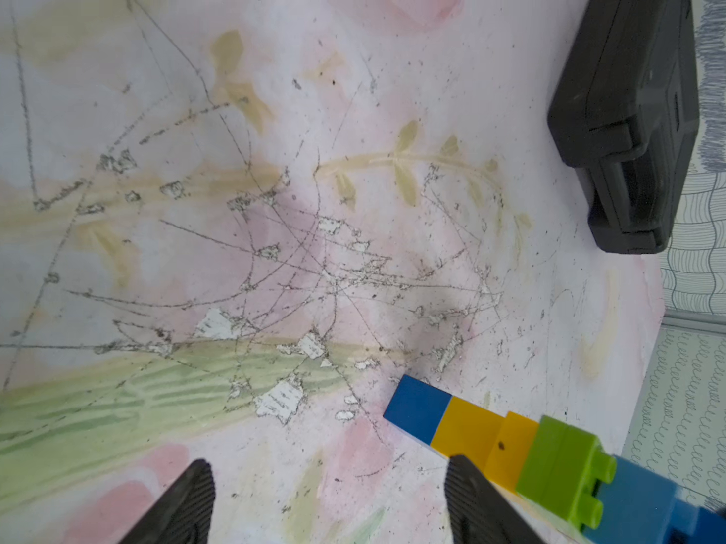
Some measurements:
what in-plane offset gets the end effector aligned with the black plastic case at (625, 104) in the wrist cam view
Right: 23.8 cm / up: 9.2 cm.
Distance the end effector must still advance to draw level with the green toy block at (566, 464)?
About 2.2 cm.
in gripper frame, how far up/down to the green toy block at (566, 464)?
Down: 2.4 cm.
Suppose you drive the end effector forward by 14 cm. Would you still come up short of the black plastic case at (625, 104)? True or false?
True.
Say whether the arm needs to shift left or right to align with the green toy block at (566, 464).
Right.
